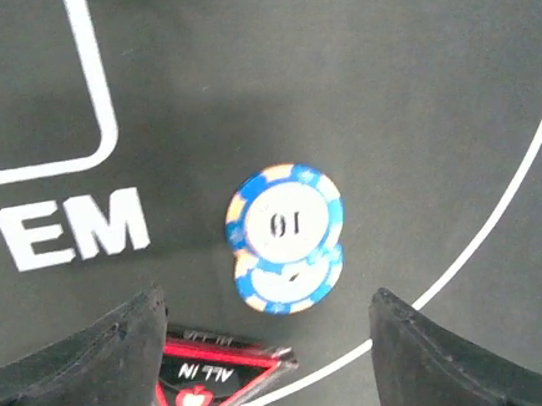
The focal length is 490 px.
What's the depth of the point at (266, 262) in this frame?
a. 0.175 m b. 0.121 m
a.
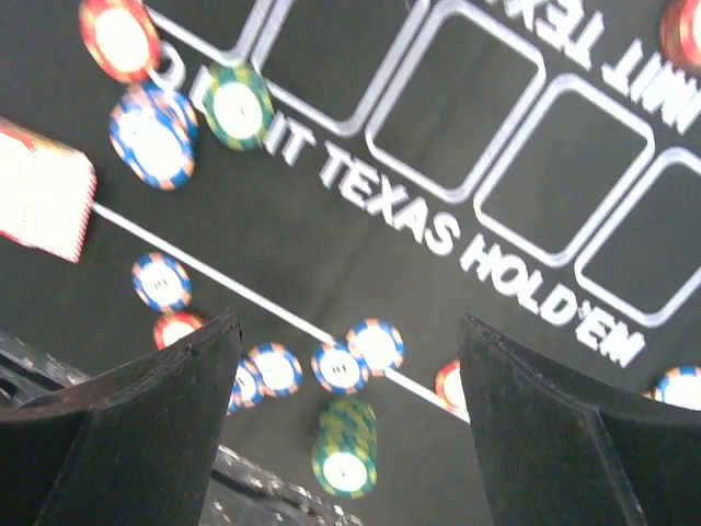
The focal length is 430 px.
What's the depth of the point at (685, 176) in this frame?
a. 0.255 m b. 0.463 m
a.
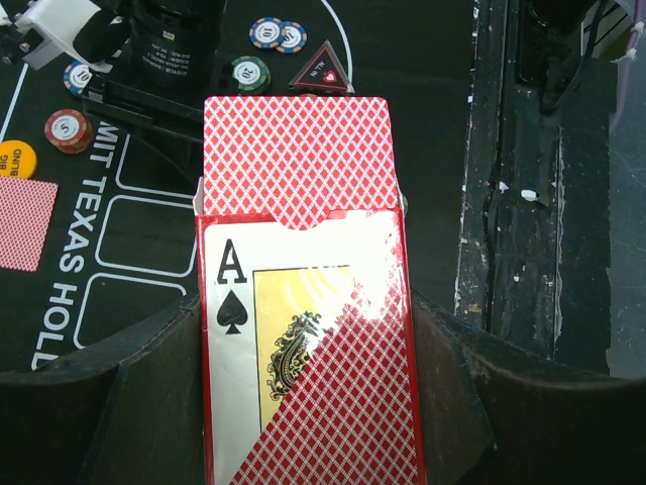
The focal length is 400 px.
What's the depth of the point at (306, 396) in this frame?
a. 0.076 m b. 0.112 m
b.
